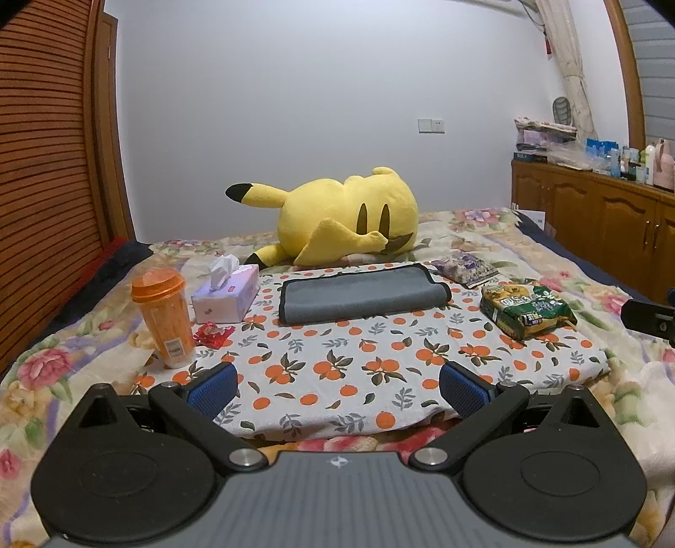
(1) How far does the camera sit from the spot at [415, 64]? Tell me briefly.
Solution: The depth is 1.529 m.
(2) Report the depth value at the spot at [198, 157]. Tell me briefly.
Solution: 1.670 m or so.
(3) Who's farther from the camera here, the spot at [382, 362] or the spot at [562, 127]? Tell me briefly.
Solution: The spot at [562, 127] is further.
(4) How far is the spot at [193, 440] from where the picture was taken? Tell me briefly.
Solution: 0.065 m from the camera.
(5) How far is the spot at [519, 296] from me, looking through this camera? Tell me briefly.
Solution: Somewhere near 0.468 m.
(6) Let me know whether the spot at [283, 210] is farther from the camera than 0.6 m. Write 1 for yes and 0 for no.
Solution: 1
